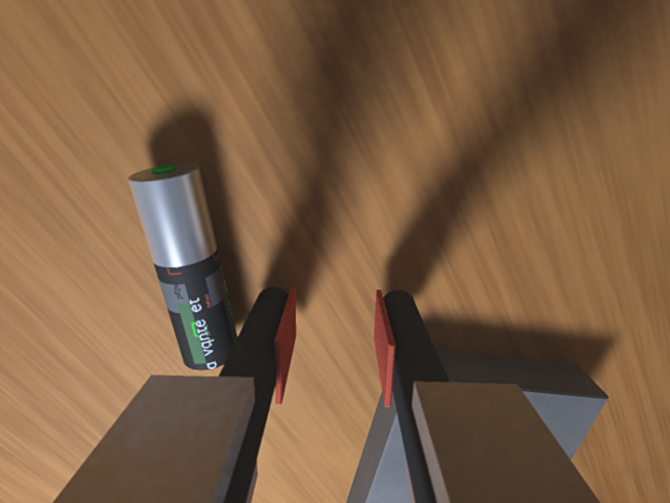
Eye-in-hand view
<question>How far in the gripper's pointing direction does the spot at (320, 423) lie beyond the fingertips in cm?</question>
<answer>1.6 cm.</answer>
<question>Specify the displacement of the fingertips to the battery, resolved along the gripper's left-right, up-down and forward-back axes. Measure in cm.</question>
<answer>Left by 4.7 cm / up by 2.8 cm / back by 2.2 cm.</answer>
<question>To grab the spot at (362, 315), do I steer left or right?</question>
<answer>Right.</answer>
<question>What move in the gripper's own frame would carry the fingertips to the spot at (507, 275) in cm?</question>
<answer>Right by 7.0 cm / up by 1.1 cm / forward by 1.5 cm.</answer>
<question>Estimate how far the spot at (320, 423) sits to the left or right of the gripper tips. Measure in cm.</question>
<answer>Left by 0.7 cm.</answer>
